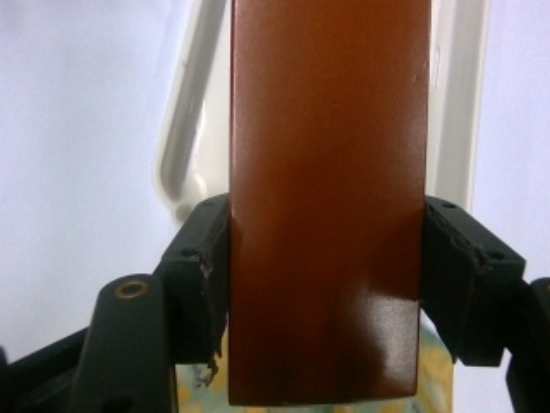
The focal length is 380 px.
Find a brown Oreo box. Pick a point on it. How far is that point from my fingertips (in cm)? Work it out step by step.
Where the fingertips would meet: at (316, 228), depth ≈ 11.2 cm
Brown Oreo box: at (330, 55), depth ≈ 8.2 cm
Ahead = object depth − fingertip depth = 8.2 − 11.2 = -3.0 cm
Right of the fingertips ≈ 0.1 cm
Down from the fingertips ≈ -4.0 cm
Straight-line distance = √(ahead² + right² + down²) = √((-3.0)² + 0.1² + (-4.0)²) = 5.0 cm
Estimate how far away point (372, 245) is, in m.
0.082
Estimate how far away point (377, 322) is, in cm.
8.2
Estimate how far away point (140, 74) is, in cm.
24.3
